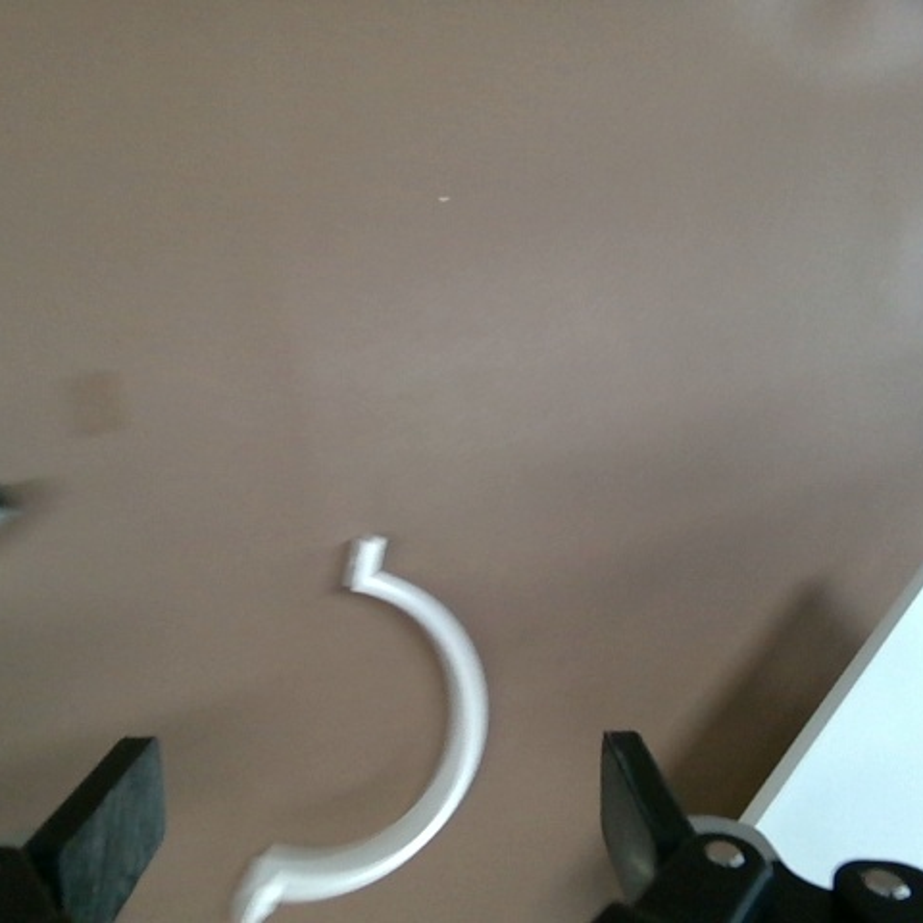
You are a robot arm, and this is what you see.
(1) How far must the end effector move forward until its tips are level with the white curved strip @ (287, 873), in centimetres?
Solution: 19.7 centimetres.
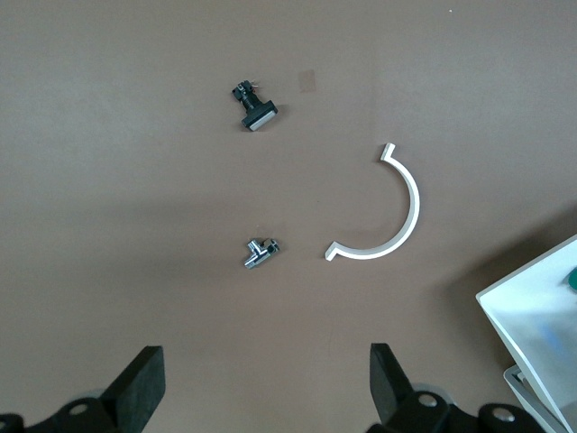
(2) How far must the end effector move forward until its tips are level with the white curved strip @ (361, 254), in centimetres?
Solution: 37.1 centimetres.
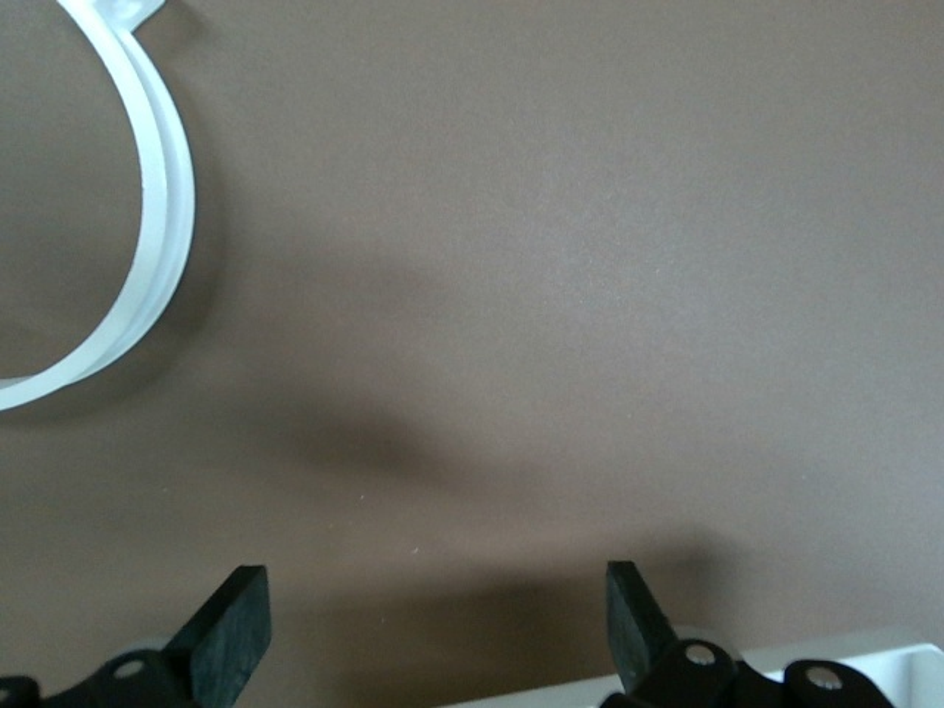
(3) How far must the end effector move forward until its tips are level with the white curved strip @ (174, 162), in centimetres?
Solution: 4.2 centimetres.
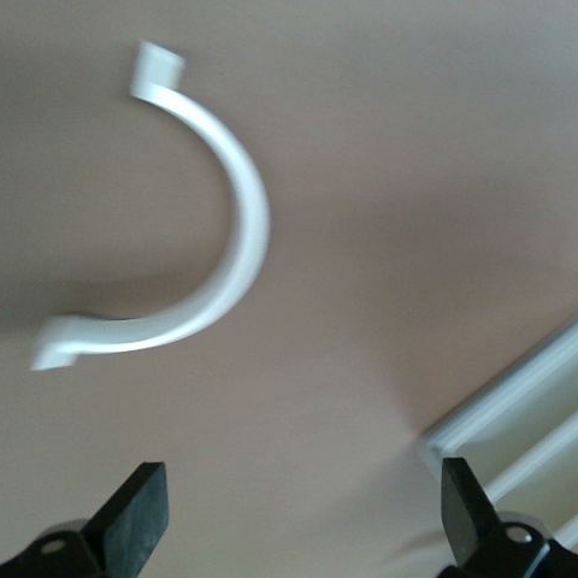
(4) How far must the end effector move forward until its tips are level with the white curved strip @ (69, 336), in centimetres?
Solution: 12.1 centimetres.
